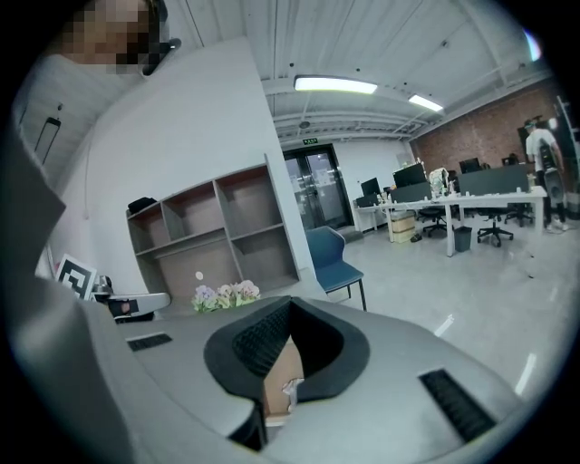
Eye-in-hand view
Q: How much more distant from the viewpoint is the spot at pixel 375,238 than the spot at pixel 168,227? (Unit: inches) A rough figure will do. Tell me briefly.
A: It's 93 inches farther away.
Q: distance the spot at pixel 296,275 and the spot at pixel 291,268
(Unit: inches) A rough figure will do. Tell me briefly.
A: Roughly 3 inches in a straight line.
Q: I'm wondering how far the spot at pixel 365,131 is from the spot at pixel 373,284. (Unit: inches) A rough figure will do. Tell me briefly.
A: They're about 151 inches apart.
